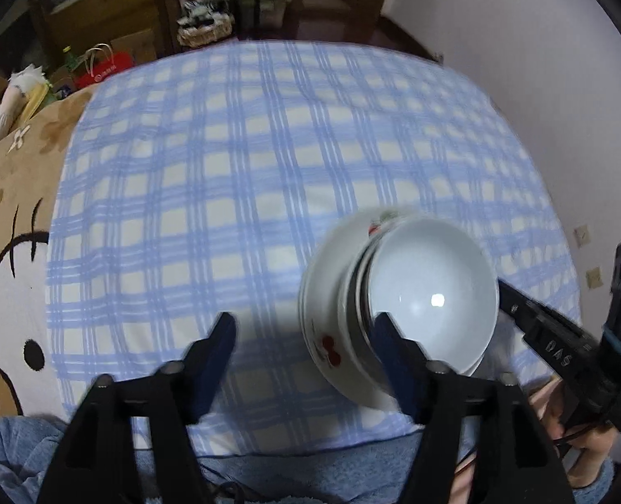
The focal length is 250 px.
Q1. distance camera point <94, 334>
[cm]
A1. Around 17.5 cm.

Q2. What's the range from the camera to point <112, 282> (cm)?
A2. Point <112, 282> sits about 19.5 cm away.

Q3. how far apart point <293, 63> and point <112, 282>
[cm]
A3. Just about 39.5 cm.

Q4. How far do you reckon point <366, 411> is from point <94, 334> (cm)?
A4. About 27.7 cm, straight-line.

